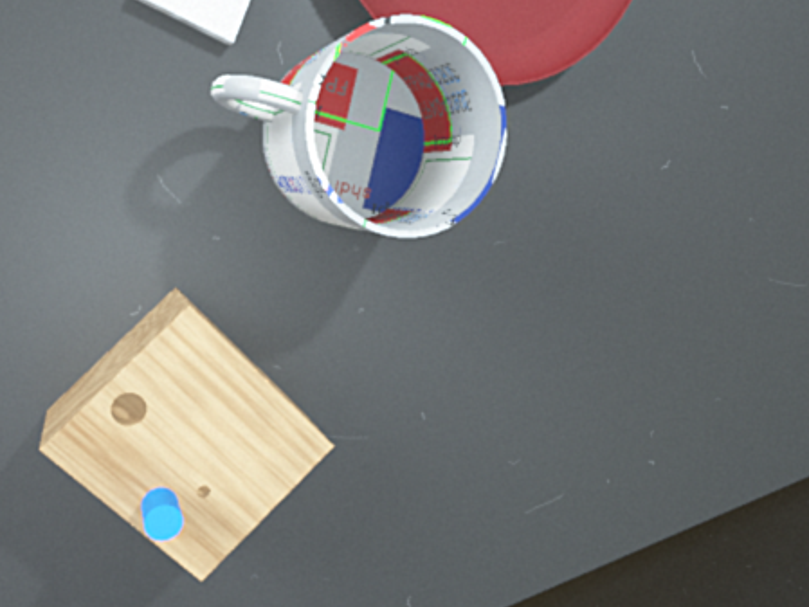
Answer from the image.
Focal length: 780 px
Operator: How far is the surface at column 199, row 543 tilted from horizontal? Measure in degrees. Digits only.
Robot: 0
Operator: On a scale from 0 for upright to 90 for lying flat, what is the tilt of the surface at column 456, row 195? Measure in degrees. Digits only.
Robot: 0
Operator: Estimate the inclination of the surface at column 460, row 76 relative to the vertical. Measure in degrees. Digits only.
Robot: 0
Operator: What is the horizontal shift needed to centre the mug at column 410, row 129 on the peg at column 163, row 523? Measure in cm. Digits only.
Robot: 20
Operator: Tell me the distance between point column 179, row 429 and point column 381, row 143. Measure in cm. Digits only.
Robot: 18
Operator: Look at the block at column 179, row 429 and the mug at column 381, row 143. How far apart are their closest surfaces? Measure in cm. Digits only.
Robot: 7
